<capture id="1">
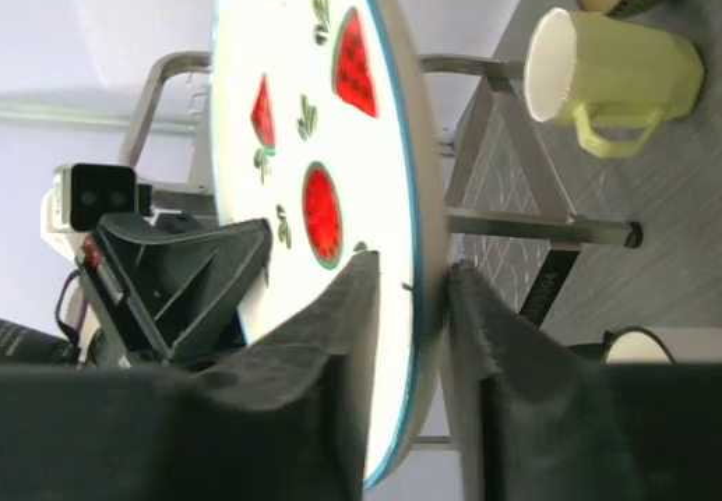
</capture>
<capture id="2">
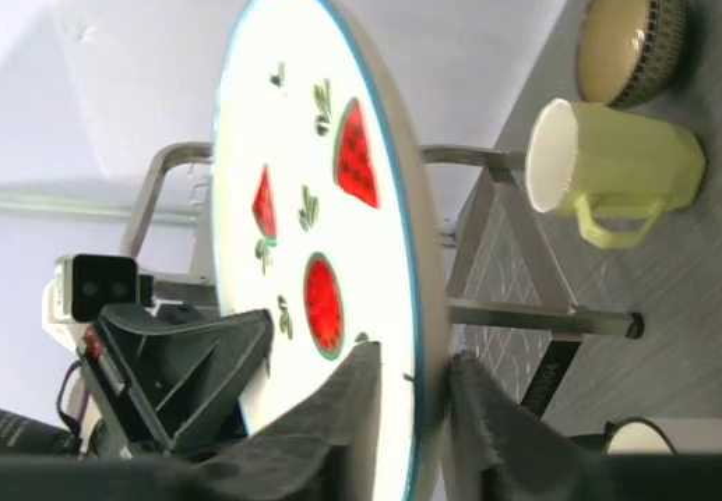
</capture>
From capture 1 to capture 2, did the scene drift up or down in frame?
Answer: down
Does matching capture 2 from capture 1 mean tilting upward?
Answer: yes
